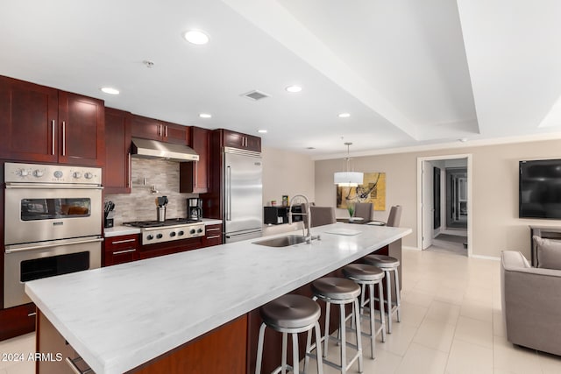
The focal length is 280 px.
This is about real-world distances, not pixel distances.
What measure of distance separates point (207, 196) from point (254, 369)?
3211 mm

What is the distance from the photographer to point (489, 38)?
74.8 inches

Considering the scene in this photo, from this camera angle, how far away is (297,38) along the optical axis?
6.84ft

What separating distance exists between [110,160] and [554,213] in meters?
6.95

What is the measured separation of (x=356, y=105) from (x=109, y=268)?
283 centimetres

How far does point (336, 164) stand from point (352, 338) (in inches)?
218

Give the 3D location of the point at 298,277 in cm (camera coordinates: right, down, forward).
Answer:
(10, 48, 151)

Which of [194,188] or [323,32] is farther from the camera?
[194,188]

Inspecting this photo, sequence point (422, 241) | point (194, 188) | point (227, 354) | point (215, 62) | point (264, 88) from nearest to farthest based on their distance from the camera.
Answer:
1. point (227, 354)
2. point (215, 62)
3. point (264, 88)
4. point (194, 188)
5. point (422, 241)

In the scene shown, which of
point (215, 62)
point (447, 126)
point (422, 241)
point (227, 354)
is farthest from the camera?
point (422, 241)

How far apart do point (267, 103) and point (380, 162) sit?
454 cm

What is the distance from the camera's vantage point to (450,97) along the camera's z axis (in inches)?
147

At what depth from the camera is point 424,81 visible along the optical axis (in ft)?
10.5

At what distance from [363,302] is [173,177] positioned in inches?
129

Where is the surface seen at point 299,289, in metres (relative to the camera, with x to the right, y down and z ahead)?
(0.14, 0.77, 2.10)

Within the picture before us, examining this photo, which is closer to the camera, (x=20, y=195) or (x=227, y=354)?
(x=227, y=354)

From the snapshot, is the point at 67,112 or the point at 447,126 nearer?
the point at 67,112

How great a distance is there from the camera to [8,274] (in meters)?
2.50

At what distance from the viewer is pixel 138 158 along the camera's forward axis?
13.0 ft

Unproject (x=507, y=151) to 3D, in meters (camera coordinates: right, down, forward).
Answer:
(4.26, -0.67, 5.27)

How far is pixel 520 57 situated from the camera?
84.8 inches

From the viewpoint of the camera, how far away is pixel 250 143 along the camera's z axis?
4914 mm

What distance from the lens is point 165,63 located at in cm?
221
